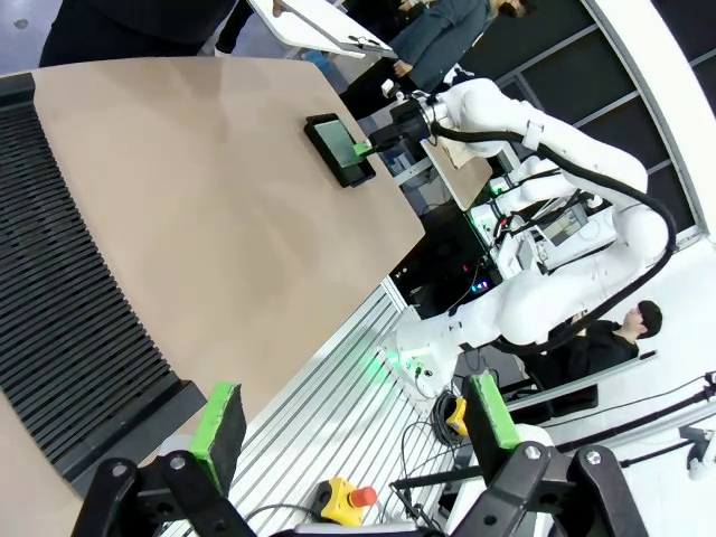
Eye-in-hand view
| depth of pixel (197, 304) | 0.498 m |
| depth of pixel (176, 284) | 0.483 m |
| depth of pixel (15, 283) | 0.302 m |
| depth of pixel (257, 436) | 0.643 m |
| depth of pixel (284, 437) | 0.682 m |
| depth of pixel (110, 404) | 0.337 m |
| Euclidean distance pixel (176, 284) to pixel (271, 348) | 0.162 m |
